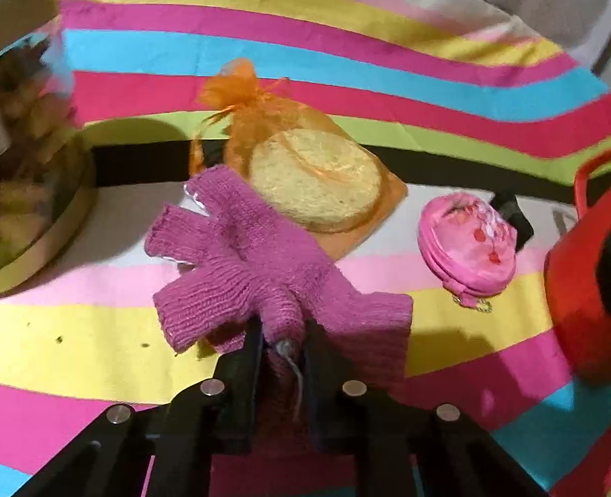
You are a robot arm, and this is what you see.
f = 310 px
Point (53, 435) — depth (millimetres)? 82 millimetres
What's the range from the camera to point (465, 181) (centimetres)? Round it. 24 centimetres
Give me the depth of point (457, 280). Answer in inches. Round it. 6 inches
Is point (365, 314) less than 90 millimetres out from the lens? No
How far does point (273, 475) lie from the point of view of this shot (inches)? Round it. 4 inches
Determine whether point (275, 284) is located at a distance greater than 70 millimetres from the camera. Yes
